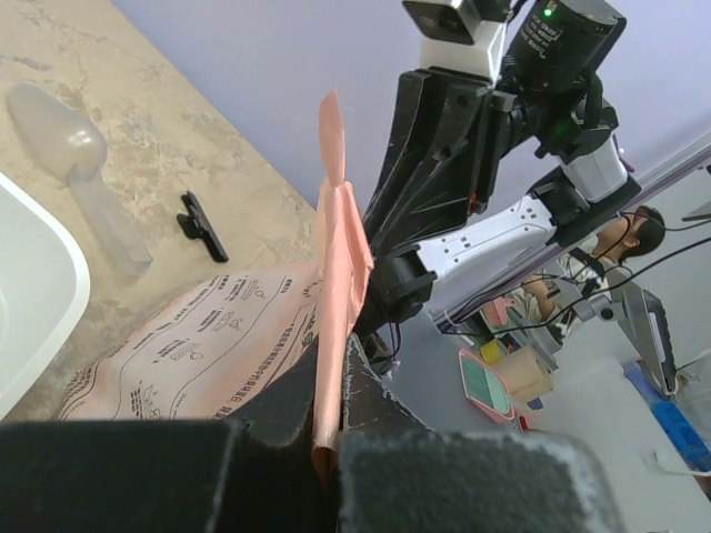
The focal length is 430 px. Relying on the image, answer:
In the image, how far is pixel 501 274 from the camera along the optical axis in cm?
89.7

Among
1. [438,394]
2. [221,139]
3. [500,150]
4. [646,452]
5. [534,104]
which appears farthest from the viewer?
[646,452]

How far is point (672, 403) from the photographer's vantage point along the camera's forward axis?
96.21 inches

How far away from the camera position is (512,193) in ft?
2.67

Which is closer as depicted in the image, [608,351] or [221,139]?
[221,139]

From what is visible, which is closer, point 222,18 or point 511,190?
point 222,18

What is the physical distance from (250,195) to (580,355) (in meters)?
2.96

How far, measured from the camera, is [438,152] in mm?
283

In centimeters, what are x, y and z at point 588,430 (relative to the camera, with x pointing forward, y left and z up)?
(258.7, -136.1, -96.7)

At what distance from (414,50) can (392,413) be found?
0.76 metres

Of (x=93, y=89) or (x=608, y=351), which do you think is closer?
(x=93, y=89)

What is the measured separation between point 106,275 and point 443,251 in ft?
1.28

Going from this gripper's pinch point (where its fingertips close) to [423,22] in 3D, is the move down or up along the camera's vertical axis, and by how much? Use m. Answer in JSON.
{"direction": "up", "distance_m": 0.180}

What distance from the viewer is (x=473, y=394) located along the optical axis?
845 mm

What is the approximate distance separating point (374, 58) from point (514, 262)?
47.7 centimetres

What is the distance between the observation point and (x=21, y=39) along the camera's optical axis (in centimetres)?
47.6

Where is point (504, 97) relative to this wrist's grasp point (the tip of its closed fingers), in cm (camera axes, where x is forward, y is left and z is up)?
(12.2, -9.7, 13.3)

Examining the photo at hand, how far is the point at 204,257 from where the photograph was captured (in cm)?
49.9

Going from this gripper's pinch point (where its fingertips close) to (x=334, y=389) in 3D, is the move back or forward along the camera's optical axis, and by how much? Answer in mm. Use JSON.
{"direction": "back", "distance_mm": 55}

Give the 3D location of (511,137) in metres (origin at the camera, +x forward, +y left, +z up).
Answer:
(0.327, -0.113, 0.101)

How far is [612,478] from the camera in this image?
2314 millimetres

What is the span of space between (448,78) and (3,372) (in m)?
0.31

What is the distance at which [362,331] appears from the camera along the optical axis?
610 mm

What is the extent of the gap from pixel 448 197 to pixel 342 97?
532 millimetres

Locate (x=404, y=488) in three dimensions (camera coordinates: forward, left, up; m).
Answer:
(0.031, -0.003, -0.016)

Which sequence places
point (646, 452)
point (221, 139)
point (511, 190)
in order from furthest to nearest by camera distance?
point (646, 452) > point (511, 190) > point (221, 139)

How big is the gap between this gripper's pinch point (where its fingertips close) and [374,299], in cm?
44.1
